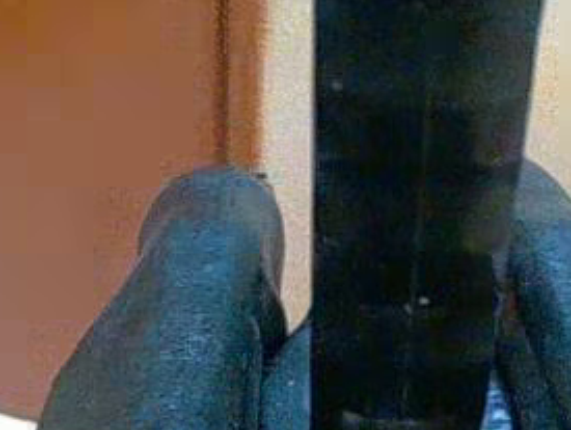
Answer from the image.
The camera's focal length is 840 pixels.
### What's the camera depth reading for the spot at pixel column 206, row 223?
about 0.075 meters

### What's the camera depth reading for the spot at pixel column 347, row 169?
about 0.058 meters

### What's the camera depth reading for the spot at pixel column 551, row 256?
about 0.071 meters

